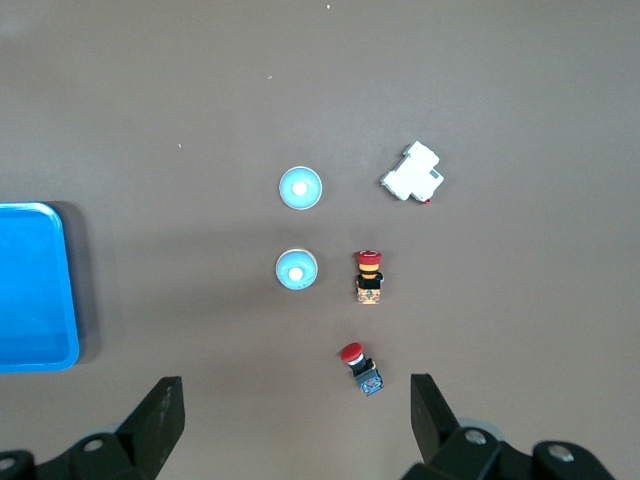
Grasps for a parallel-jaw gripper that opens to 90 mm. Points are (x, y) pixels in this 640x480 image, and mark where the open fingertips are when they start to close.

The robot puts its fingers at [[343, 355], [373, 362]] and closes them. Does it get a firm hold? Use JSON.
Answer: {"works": false, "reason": "too_narrow"}

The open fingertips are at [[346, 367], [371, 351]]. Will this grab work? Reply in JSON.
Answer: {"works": true}

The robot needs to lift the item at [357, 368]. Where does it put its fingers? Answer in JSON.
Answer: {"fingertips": [[347, 374], [378, 356]]}

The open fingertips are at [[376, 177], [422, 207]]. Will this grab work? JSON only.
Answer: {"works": true}

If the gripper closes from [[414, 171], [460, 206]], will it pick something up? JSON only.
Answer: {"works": false, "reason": "finger_hits_object"}

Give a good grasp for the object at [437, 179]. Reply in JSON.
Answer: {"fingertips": [[392, 158], [435, 195]]}

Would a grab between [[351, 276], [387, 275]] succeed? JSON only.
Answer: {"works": true}

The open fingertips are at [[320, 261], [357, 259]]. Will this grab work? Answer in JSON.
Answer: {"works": false, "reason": "finger_hits_object"}

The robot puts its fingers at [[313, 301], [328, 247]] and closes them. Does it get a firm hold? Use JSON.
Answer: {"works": false, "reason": "slips"}

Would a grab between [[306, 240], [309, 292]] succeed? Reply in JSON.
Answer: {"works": true}

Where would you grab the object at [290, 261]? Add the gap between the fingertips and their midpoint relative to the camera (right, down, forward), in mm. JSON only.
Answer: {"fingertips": [[272, 260], [322, 276]], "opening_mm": 80, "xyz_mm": [-39, 41, 593]}

